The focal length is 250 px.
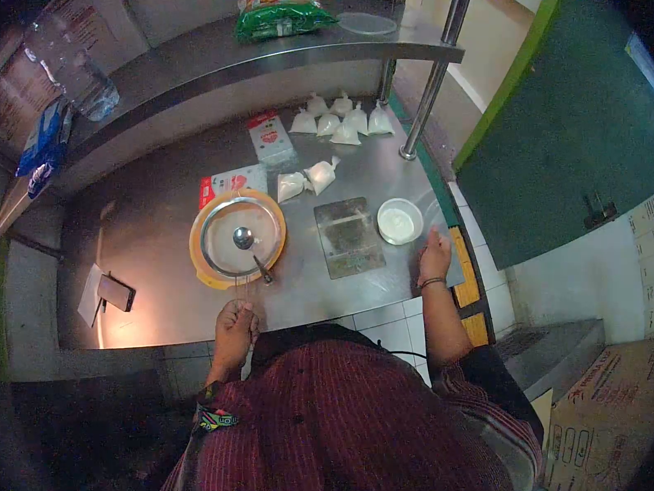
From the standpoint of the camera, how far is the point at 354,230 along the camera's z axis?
622 mm

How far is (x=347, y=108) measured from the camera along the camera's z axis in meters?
0.70

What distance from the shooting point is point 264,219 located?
0.58 m

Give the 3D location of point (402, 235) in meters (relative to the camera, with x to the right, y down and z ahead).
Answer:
(0.183, -0.025, 0.599)

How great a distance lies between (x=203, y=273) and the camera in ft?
1.64

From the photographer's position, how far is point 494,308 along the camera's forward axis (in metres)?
1.25

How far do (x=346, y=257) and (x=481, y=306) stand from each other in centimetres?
117.5

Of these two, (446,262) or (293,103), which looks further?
(293,103)

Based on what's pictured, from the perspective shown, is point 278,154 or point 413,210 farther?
point 278,154

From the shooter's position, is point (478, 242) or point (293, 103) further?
point (478, 242)

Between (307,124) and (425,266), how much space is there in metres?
0.54

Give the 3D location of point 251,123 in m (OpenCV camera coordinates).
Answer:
(-0.239, -0.395, 0.726)

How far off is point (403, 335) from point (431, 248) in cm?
83.4

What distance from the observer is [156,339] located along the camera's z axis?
1.771 ft

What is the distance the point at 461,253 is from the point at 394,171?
0.97m

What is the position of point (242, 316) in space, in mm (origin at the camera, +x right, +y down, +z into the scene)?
(-150, 126, 422)

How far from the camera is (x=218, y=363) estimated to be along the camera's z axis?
0.37 meters

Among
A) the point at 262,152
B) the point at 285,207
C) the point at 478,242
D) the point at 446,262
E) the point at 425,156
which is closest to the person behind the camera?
the point at 446,262

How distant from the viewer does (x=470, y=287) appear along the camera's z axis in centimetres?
131.5

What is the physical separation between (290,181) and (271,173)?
9.3 centimetres

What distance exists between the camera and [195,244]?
51.7 centimetres

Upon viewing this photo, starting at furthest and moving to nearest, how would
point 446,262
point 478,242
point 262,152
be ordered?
point 478,242
point 262,152
point 446,262

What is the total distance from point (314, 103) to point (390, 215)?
449mm
